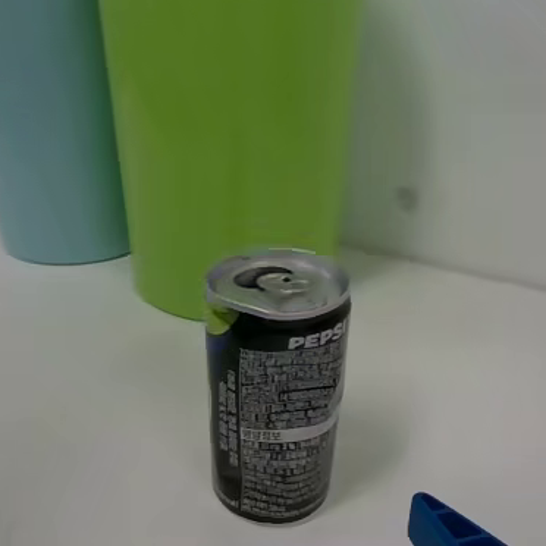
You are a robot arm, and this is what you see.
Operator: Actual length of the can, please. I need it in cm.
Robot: 11.1 cm.
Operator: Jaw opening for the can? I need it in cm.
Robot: 4.9 cm.
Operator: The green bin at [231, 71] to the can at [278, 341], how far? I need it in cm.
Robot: 17.9 cm.
